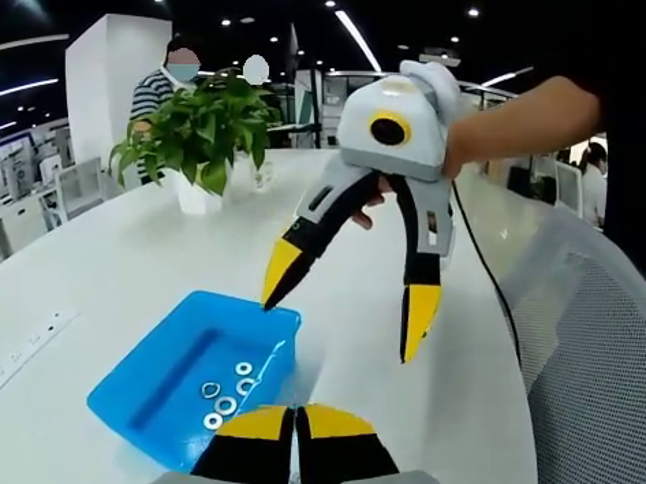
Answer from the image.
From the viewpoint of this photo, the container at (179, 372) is 23 centimeters away.
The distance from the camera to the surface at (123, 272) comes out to 41 centimeters.
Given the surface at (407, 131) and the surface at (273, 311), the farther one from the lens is the surface at (273, 311).
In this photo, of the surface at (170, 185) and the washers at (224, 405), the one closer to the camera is the washers at (224, 405).
